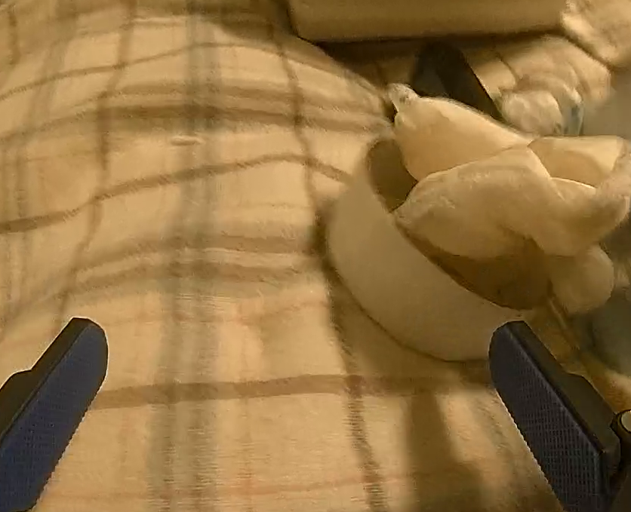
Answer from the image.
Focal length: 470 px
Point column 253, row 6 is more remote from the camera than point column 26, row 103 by 0.068 m.
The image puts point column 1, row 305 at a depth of 0.165 m.
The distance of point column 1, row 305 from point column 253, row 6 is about 0.239 m.
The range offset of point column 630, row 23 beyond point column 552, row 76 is 0.043 m.
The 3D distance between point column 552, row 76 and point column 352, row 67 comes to 0.127 m.
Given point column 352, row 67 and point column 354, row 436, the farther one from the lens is point column 352, row 67.
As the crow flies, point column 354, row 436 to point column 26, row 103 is 0.230 m.
